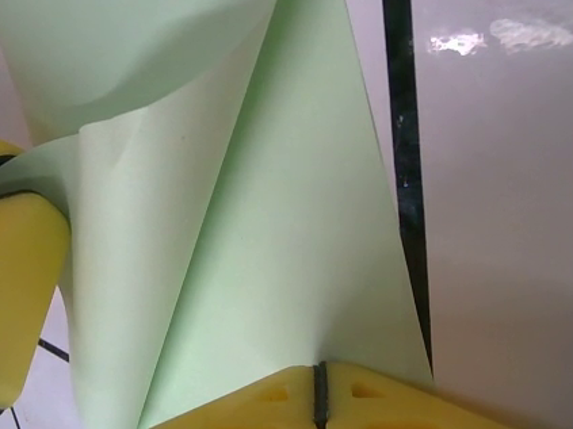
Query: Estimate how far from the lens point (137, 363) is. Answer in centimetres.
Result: 12 cm
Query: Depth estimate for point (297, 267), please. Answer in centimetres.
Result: 9 cm
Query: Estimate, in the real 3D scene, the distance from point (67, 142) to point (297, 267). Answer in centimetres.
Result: 5 cm
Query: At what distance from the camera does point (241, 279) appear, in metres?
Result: 0.10 m
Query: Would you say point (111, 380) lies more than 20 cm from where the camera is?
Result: no
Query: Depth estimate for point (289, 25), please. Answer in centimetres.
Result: 7 cm
